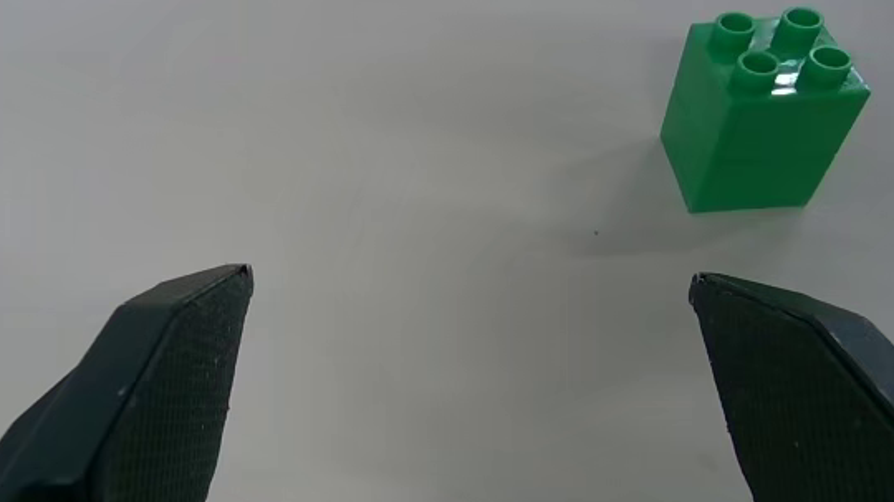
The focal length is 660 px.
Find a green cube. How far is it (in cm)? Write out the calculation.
Position in the image: (767, 100)
Opposite edges: (666, 114), (863, 103)
Size in the image = sqrt((863 - 666)^2 + (114 - 103)^2) = 197 px
Real size: about 5.0 cm
Distance from the camera = focal length * real size / size in the image = 660 * 5.0 / 197 = 16.8 cm
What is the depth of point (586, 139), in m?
0.200
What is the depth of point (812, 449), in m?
0.070
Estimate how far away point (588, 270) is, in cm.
17.0
